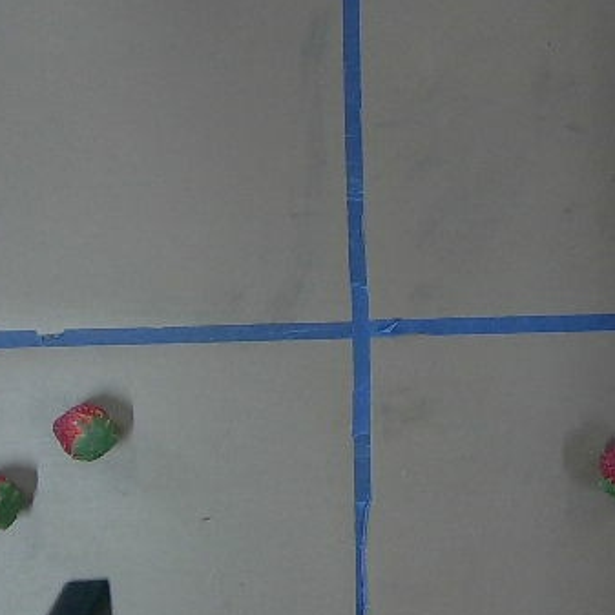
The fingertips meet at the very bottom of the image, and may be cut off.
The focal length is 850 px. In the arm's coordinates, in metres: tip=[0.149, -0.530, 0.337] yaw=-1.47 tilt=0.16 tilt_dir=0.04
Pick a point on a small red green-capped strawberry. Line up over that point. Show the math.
Small red green-capped strawberry: at (84, 429)
Spot straight below the gripper: (322, 420)
Offset right in the image ≈ -0.133 m
Offset up in the image ≈ 0.000 m
Image right, in the arm's axes = (cos(yaw), sin(yaw)) = (cos(-1.47), sin(-1.47)) = (0.101, -0.995)
Image up, in the arm's axes = (-sin(yaw), cos(yaw)) = (0.995, 0.101)
Move = offset right × image right + offset up × image up = -0.133 × (0.101, -0.995) + 0.000 × (0.995, 0.101) = (-0.013, 0.132) m
Goal = tip + move = (0.149, -0.530) + (-0.013, 0.132) = (0.136, -0.398) m
Distance to move = √((-0.013)² + 0.132²) = 0.133 m
Lined up already (within 0.02 m)? 0.133 ≥ 0.02, so no
